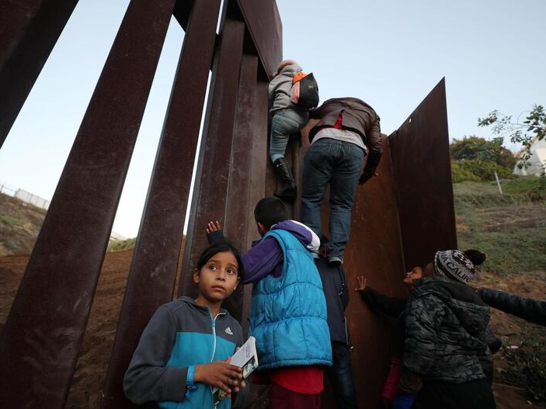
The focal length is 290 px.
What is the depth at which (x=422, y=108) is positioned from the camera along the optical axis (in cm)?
343

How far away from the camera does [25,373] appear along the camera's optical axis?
990 millimetres

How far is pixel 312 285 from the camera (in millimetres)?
1704

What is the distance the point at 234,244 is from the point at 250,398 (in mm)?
1110

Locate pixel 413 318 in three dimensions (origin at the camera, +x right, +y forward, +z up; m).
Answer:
(0.91, 1.97, -0.75)

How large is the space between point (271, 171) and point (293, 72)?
1.09m

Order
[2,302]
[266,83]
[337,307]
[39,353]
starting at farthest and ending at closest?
[2,302], [266,83], [337,307], [39,353]

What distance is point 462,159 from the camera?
2388cm

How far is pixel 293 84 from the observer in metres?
3.02

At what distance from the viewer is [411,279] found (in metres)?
2.85

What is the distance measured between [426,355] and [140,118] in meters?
2.16

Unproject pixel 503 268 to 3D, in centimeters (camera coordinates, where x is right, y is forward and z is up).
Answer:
(646, 860, -179)

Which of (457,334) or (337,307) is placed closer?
(457,334)

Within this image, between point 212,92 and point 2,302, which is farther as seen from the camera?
point 2,302

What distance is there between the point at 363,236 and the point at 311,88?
1.65 m

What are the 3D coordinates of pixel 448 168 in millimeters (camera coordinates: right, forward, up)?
(1635, 2835, 335)

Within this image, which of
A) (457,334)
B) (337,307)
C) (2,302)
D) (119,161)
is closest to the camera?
(119,161)

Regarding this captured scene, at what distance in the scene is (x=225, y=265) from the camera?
1.66 metres

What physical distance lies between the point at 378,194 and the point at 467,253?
1.20m

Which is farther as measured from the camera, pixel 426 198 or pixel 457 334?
pixel 426 198

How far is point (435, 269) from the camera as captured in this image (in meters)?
2.31

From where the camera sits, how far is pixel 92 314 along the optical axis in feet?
15.3

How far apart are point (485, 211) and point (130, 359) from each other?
1728cm
